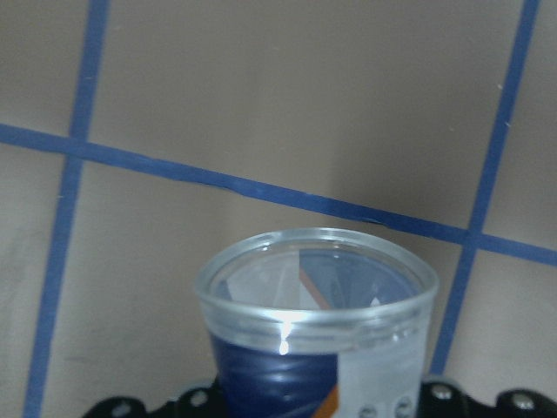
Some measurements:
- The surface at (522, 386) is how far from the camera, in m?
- 0.266m
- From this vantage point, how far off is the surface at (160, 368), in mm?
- 237mm
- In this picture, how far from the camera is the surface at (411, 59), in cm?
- 22.8cm
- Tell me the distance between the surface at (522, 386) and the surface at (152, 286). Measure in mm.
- 247mm
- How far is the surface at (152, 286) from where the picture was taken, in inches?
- 9.0in
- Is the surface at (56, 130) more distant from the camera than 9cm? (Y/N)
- Y
